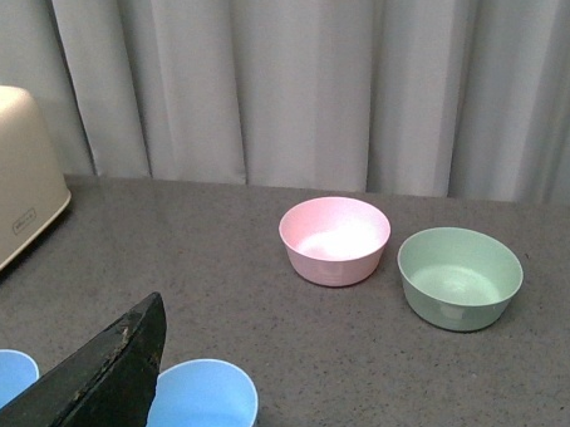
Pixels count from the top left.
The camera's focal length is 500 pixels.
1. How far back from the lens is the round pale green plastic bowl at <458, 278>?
51.8 cm
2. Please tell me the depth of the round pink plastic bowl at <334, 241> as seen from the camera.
58.7 cm
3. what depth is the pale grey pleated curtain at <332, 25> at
56.2 cm
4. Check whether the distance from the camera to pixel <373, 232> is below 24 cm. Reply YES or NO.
NO
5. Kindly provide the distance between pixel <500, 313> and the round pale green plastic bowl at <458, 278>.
7.2 cm
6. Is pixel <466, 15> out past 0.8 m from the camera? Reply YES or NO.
NO
